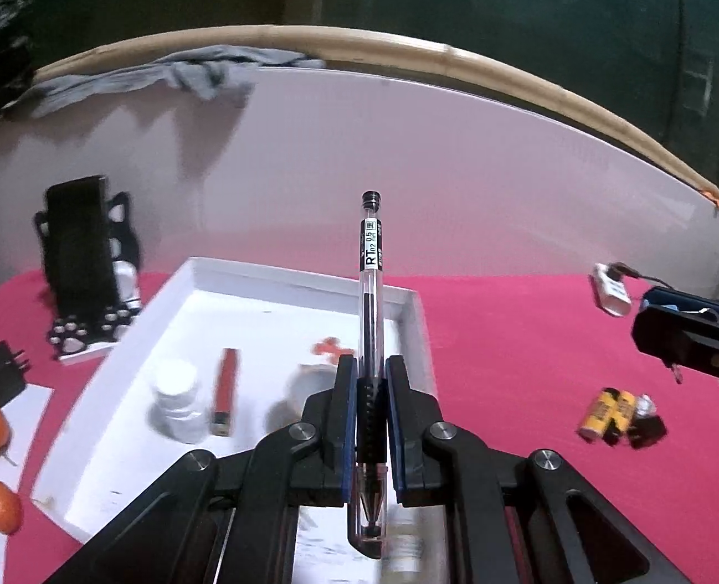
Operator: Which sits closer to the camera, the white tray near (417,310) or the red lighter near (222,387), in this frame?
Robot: the red lighter
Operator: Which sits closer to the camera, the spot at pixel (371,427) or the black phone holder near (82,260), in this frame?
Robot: the spot at pixel (371,427)
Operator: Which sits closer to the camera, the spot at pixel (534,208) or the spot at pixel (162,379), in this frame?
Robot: the spot at pixel (162,379)
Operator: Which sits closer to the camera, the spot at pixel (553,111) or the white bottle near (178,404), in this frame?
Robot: the white bottle near (178,404)
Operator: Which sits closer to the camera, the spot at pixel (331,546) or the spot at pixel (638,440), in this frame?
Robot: the spot at pixel (331,546)
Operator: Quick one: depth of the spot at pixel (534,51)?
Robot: 47.0 cm
